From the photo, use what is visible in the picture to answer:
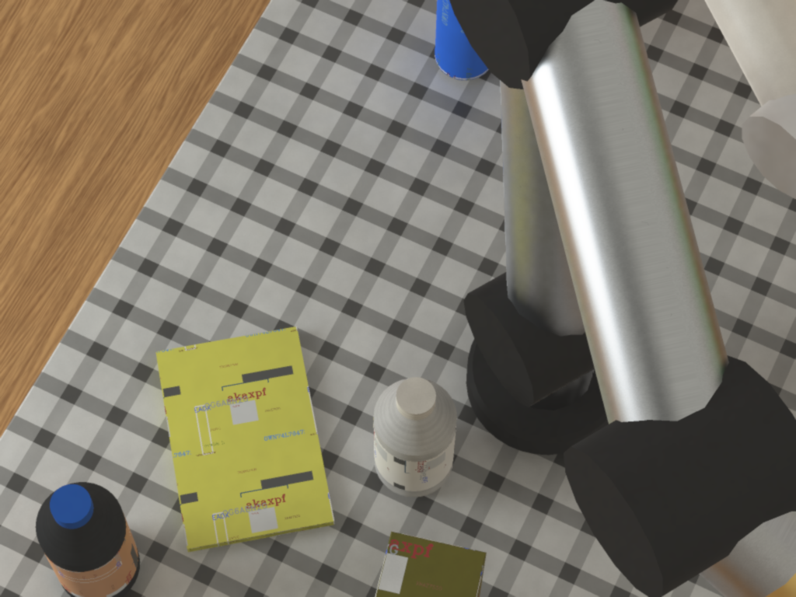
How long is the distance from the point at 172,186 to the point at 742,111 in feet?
1.672

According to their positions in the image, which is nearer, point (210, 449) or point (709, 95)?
point (210, 449)

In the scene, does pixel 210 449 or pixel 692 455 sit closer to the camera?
pixel 692 455

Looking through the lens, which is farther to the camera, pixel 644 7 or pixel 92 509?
pixel 92 509

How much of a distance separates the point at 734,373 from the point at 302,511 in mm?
555

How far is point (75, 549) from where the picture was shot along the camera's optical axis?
1426 millimetres

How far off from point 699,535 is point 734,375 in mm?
95

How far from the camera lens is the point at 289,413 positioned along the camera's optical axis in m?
1.590

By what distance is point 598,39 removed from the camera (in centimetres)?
110.6

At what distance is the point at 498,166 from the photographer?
1698 millimetres

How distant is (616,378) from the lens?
108.8 cm

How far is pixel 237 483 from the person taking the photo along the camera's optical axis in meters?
1.564

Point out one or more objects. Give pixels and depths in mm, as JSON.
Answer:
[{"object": "bottle", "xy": [414, 437], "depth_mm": 1472}]

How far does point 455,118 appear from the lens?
171.8 cm

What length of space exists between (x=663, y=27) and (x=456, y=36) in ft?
0.699

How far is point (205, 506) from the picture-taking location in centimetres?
155.6

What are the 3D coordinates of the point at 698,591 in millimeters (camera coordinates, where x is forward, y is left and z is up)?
(1538, -239, -233)

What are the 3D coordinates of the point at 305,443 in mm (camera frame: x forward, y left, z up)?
(1579, 76, -118)
